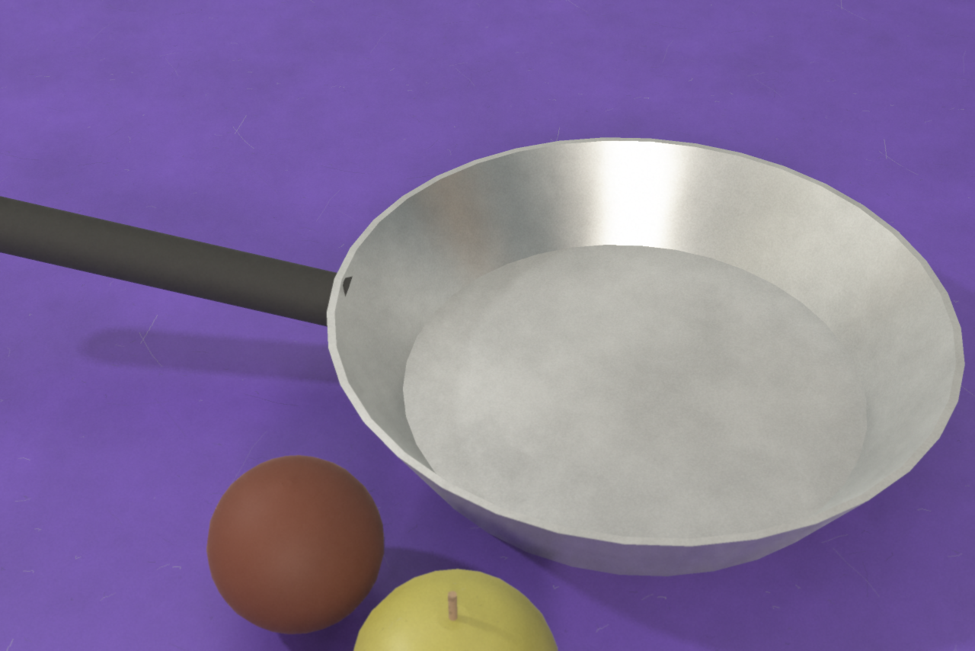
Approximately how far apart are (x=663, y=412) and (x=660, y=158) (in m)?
0.134

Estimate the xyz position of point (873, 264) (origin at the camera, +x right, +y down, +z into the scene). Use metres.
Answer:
(0.160, -0.025, 0.516)

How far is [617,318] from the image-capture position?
0.535 m

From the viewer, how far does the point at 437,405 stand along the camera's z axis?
1.621ft

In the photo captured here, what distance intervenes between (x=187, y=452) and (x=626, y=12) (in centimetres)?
42.4

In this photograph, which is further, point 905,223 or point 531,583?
point 905,223

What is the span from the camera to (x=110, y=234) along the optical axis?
1.598ft

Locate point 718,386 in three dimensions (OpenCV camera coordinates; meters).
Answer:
(0.093, 0.024, 0.502)

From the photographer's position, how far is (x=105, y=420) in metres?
0.495

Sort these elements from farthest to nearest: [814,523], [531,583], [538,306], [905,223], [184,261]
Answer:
[905,223], [538,306], [184,261], [531,583], [814,523]

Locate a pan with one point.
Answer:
(605, 343)

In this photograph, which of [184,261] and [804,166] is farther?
[804,166]

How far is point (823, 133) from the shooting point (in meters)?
0.656

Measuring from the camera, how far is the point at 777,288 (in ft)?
1.804

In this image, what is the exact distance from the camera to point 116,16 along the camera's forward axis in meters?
0.765

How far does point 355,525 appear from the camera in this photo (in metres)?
0.391

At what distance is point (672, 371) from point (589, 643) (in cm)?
13.6

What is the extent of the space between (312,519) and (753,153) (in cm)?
35.4
